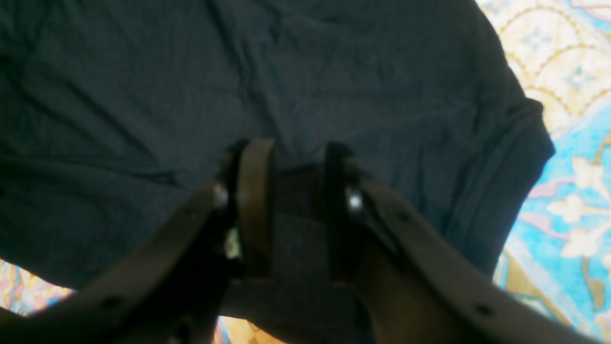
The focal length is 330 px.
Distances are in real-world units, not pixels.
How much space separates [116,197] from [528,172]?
0.29 meters

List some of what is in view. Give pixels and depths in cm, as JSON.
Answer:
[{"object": "t-shirt", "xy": [149, 76], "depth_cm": 26.9}]

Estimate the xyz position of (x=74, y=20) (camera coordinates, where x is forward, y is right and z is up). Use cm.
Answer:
(30.8, -21.9, 14.3)

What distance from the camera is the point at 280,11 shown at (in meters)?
0.23

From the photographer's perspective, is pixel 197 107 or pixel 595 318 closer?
pixel 595 318

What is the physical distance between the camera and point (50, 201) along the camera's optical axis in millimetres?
298

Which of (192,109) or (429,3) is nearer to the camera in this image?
(429,3)

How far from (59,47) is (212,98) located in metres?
0.19

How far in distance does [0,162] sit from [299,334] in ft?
1.15

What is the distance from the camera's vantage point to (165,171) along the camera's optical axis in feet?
0.84

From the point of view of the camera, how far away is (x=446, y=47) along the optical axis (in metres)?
0.19

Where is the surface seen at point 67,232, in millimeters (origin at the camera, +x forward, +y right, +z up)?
(287, -214, -54)

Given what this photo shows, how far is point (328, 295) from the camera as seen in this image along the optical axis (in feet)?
0.64

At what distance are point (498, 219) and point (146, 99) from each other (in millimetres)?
262

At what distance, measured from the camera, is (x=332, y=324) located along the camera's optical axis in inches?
7.78

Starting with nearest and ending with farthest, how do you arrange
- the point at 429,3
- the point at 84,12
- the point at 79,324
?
the point at 79,324, the point at 429,3, the point at 84,12

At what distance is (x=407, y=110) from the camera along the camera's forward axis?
196mm

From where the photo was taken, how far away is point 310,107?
21.8 cm
